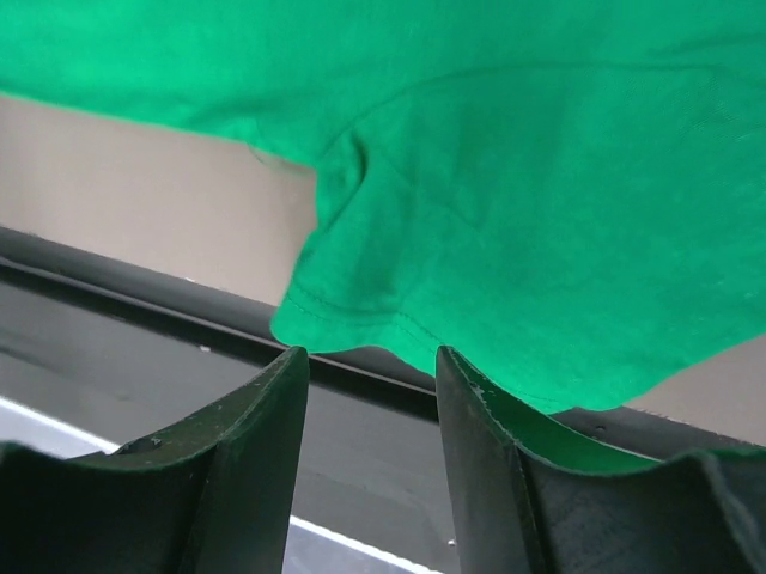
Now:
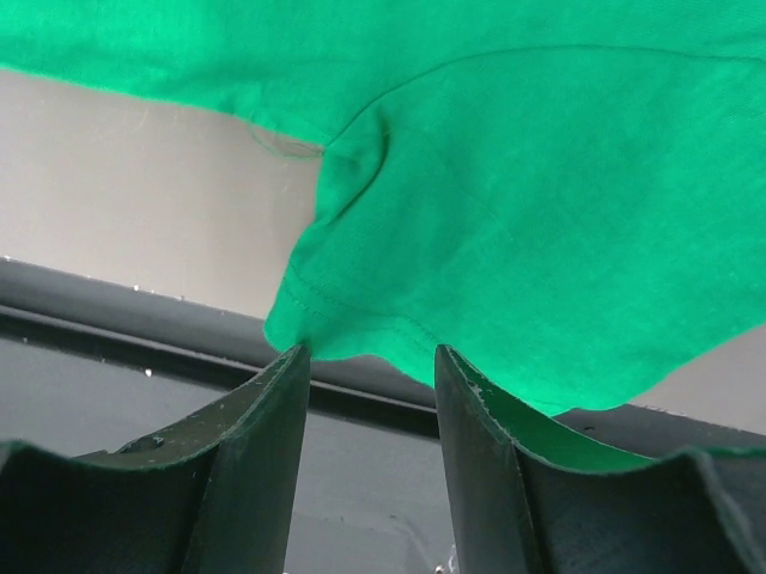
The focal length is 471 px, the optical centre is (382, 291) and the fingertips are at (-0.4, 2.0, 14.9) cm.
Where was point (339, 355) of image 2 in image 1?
[339, 348]
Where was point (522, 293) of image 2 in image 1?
[505, 295]
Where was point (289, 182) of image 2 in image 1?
[297, 191]
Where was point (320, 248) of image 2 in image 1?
[310, 256]
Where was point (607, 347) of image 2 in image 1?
[595, 350]
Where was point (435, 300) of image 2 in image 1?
[424, 299]
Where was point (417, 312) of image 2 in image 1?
[409, 309]
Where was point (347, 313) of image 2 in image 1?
[336, 312]
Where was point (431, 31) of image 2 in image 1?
[392, 61]
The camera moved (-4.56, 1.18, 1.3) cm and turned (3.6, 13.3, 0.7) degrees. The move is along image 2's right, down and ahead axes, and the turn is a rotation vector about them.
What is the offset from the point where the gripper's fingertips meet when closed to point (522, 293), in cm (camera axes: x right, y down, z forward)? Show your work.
Same point in image 1: (505, 295)
Lens distortion: small
With the camera's turn undone = (505, 295) rotated by (-3.6, -13.3, -0.7) degrees = (393, 323)
Disparity in x = 393 - 522 = -129 px
Pixels from centre = 393 - 382 = 11 px
Depth = (focal length × move right - pixels from centre × move ahead) / disparity = (471 × (-4.56) - 11 × 1.3) / (-129) = (-2147.76 - 14.3) / (-129) = -2162.06 / (-129) = 16.8 cm
Right of the camera = (x - centre x) × depth / focal length = (522 - 382) × 16.8 / 471 = 5.0 cm
Down from the camera = (y - centre y) × depth / focal length = (293 - 291) × 16.8 / 471 = 0.1 cm
Offset = (right, down, depth) - fingertips = (5.0, 0.1, 16.8) - (-0.4, 2.0, 14.9) = (5.4, -1.9, 1.9) cm
Between the fingers? no
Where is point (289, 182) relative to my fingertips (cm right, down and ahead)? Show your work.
Same point in image 1: (297, 191)
Lens distortion: small
With the camera's turn undone = (297, 191) rotated by (-3.6, -13.3, -0.7) degrees = (178, 217)
Disparity in x = 178 - 289 = -111 px
Pixels from centre = 178 - 382 = -204 px
Depth = (focal length × move right - pixels from centre × move ahead) / disparity = (471 × (-4.56) - (-204) × 1.3) / (-111) = (-2147.76 - (-265.2)) / (-111) = -1882.56 / (-111) = 17.0 cm
Right of the camera = (x - centre x) × depth / focal length = (289 - 382) × 17.0 / 471 = -3.4 cm
Down from the camera = (y - centre y) × depth / focal length = (182 - 291) × 17.0 / 471 = -3.9 cm
Offset = (right, down, depth) - fingertips = (-3.4, -3.9, 17.0) - (-0.4, 2.0, 14.9) = (-3.0, -5.9, 2.1) cm
Between the fingers? no
